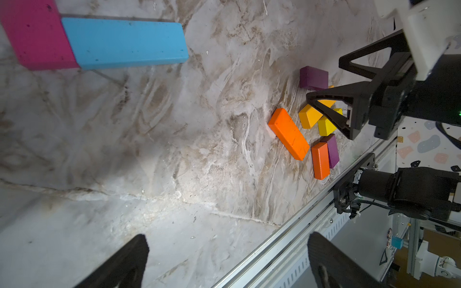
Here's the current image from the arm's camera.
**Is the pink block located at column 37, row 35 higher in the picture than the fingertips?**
yes

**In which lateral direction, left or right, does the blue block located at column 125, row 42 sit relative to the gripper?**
left

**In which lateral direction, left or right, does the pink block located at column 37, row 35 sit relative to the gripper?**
left

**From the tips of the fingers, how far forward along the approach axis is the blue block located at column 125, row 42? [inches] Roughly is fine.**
4

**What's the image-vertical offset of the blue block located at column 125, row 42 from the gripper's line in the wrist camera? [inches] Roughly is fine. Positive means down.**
-4

